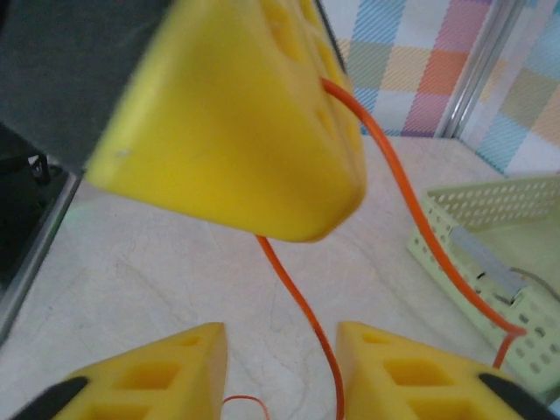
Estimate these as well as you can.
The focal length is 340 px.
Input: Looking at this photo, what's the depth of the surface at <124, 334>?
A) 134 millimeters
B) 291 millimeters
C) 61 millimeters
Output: B
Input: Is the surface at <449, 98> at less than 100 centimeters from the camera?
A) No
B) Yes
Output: B
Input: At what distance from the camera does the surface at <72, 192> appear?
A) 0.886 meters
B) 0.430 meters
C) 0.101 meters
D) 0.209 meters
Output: B
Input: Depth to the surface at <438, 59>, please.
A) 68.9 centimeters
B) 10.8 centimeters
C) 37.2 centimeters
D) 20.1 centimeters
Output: A
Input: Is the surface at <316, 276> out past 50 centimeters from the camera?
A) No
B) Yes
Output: A
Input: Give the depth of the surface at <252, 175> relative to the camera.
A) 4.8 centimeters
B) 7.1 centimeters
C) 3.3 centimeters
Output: A
